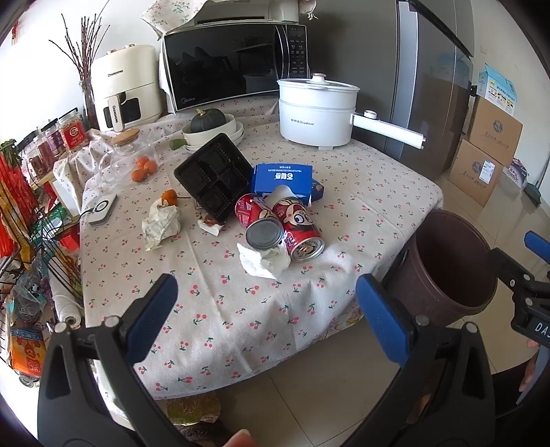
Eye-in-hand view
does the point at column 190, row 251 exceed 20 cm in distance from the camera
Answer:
yep
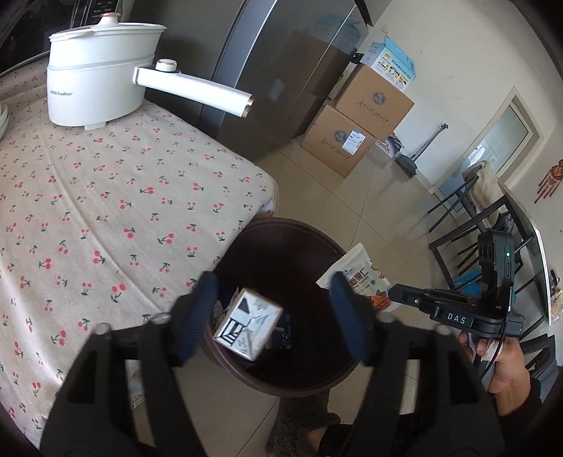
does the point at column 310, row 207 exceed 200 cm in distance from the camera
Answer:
nope
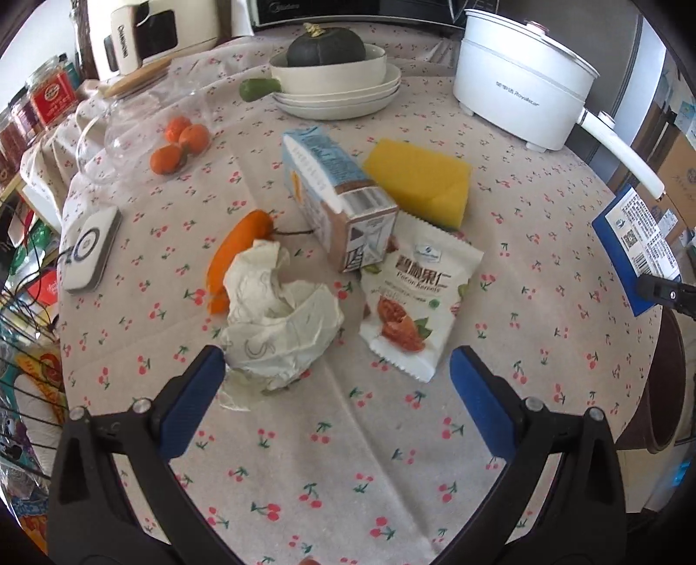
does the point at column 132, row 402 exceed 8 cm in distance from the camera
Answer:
yep
